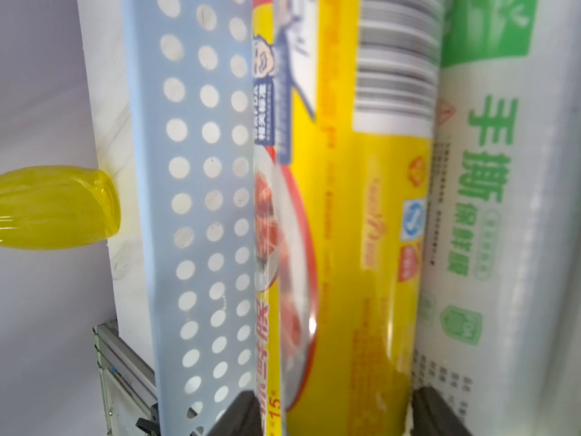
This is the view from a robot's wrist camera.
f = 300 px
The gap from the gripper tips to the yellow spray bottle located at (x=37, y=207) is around 385 millimeters.
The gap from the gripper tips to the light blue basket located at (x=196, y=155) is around 117 millimeters.
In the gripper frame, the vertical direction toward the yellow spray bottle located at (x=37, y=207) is down.
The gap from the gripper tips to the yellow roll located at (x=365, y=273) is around 46 millimeters.
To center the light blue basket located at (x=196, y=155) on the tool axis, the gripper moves 66 millimeters to the left and 54 millimeters up.
